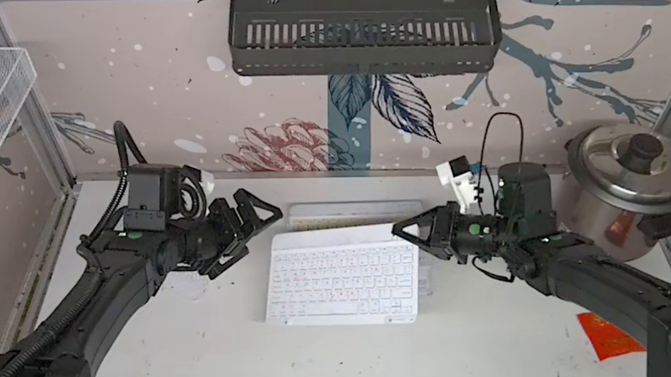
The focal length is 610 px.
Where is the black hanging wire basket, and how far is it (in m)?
(391, 27), 1.078 m
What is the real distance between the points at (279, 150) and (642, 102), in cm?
70.8
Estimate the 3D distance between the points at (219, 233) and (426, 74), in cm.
53.7
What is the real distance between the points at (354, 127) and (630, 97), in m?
0.52
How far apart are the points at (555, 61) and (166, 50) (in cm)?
69.3
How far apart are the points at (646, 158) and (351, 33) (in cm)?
52.7
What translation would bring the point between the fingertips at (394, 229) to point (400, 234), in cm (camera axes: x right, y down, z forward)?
0.7, 0.7, -1.5
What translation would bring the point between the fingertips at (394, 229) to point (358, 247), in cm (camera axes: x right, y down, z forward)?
-5.3, 2.8, 0.9
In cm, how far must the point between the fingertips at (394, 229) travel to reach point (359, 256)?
6.7
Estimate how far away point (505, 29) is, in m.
1.04
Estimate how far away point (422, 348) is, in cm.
99.0
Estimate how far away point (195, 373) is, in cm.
97.0
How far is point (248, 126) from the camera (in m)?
1.20
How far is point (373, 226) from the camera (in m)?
0.90
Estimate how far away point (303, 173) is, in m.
1.28
